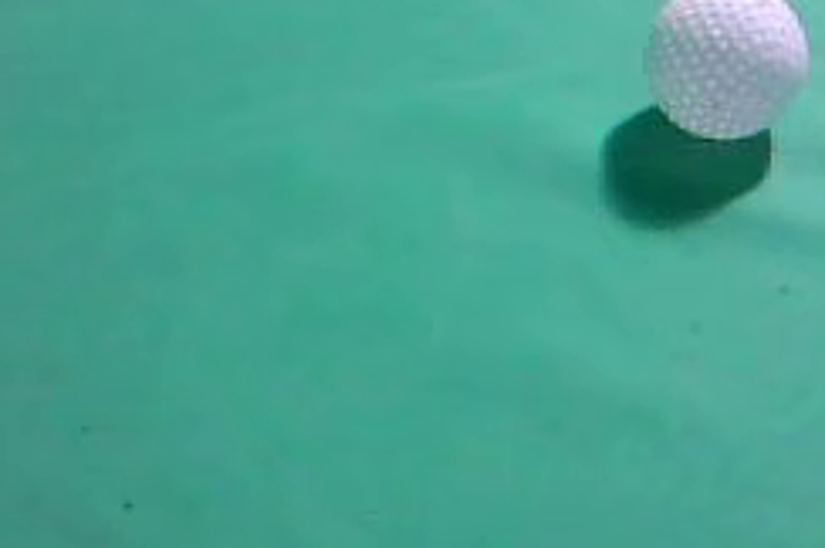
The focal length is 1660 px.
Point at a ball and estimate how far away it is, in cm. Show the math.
Location: (728, 45)
Opposite edges: (650, 57), (809, 57)
Apparent span = 809 - 650 = 159 px
True span ≈ 3.8 cm
Depth = focal length × true span / apparent span = 1660 × 3.8 / 159 = 39.7 cm
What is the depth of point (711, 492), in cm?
34.4
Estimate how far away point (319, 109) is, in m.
0.438
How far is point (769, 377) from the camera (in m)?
0.367
